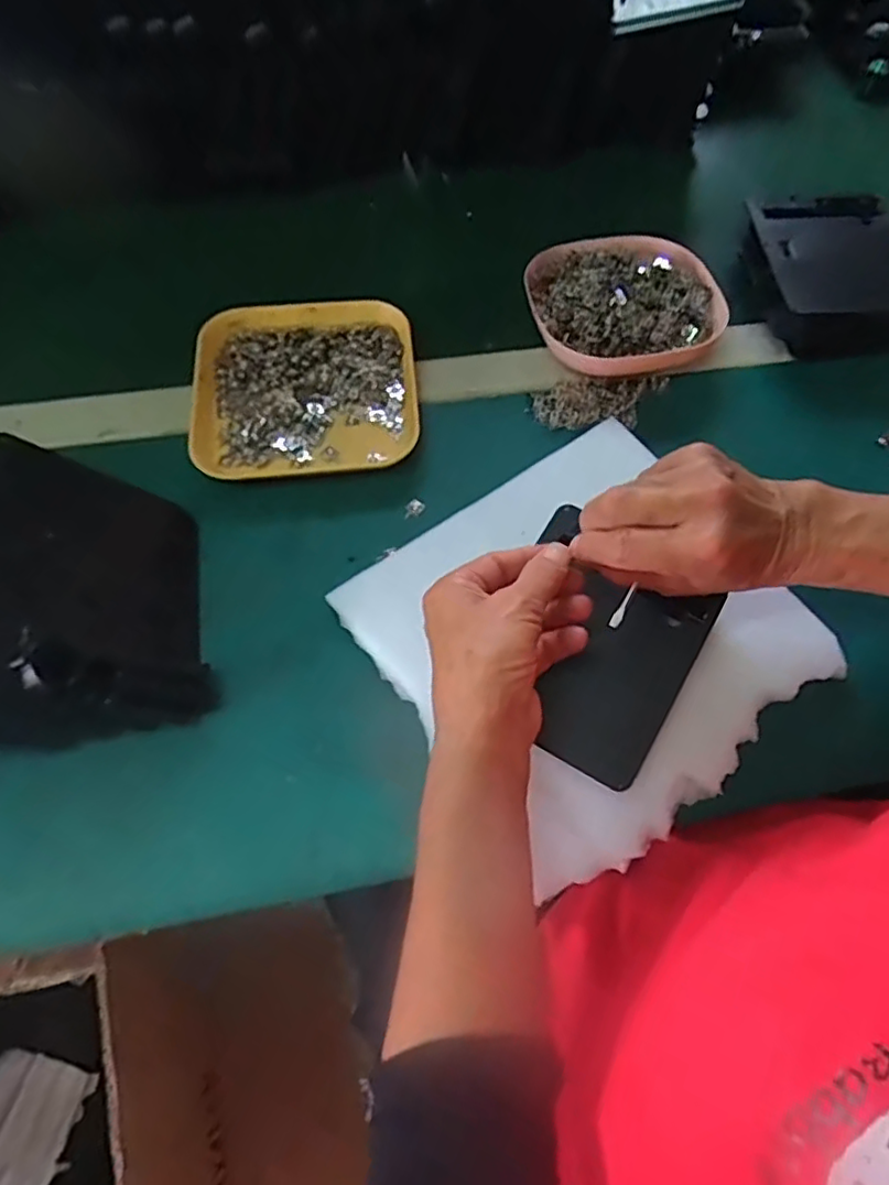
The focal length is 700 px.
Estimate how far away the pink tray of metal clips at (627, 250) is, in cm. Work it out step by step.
Edge pixels: (530, 305), (729, 307)
Physical size ~ 14.5 cm
Size in the image = sqrt((729 - 530)**2 + (307 - 305)**2) = 199 px
Depth = focal length * physical size / size in the image = 700 * 14.5 / 199 = 51.0 cm
